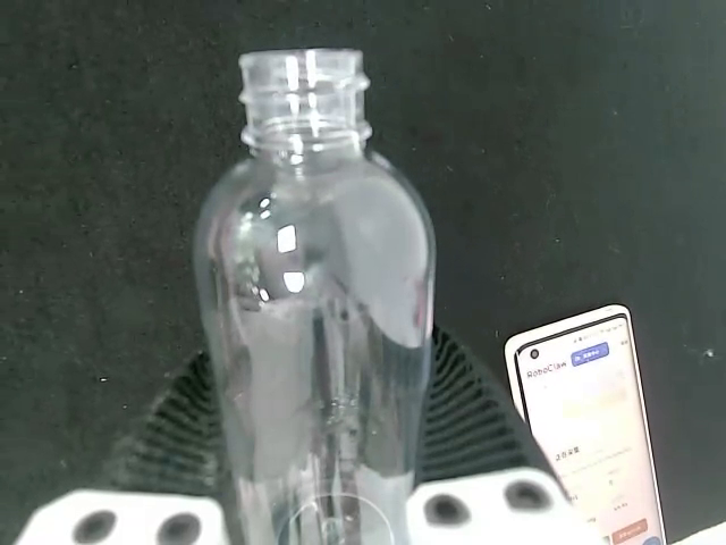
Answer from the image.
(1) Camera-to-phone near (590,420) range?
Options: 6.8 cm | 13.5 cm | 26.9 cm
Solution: 26.9 cm
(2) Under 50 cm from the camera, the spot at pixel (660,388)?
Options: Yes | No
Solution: Yes
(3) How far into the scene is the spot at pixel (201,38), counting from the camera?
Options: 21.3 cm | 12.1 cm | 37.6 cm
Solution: 21.3 cm
